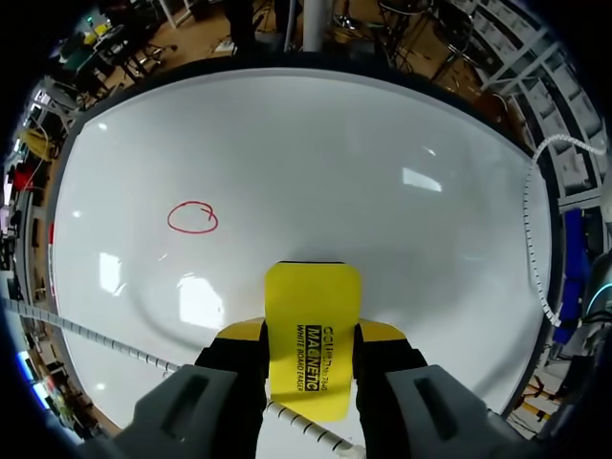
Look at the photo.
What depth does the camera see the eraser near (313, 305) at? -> About 0.091 m.
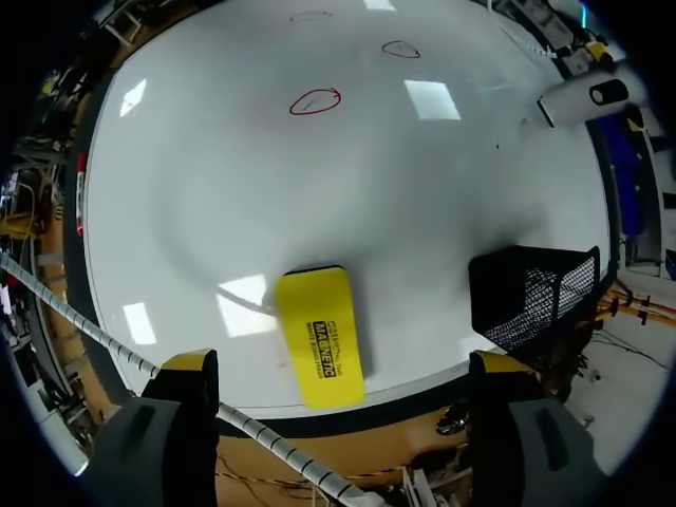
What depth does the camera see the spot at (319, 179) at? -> About 0.159 m.
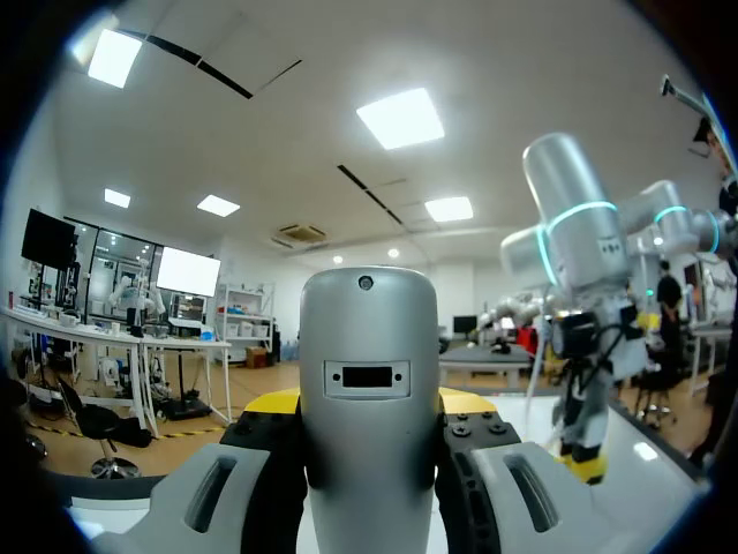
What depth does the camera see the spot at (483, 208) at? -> About 3.225 m.
